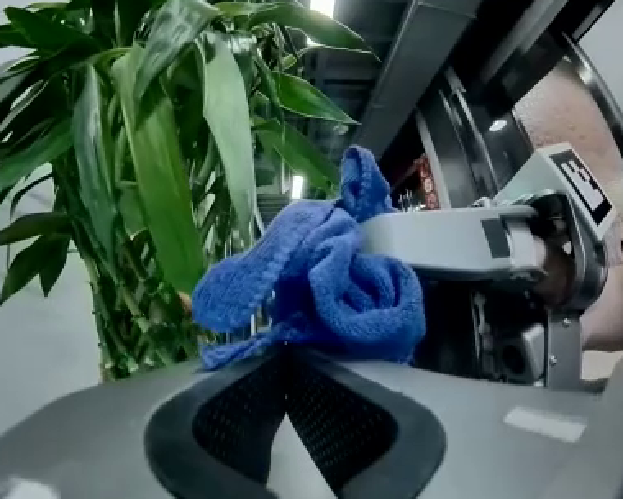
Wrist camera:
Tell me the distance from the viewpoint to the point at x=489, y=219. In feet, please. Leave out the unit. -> 0.4
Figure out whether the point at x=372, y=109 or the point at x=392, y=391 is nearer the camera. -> point at x=392, y=391
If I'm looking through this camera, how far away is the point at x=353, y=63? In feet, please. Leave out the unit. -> 7.3
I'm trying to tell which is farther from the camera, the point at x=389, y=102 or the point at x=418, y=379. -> point at x=389, y=102
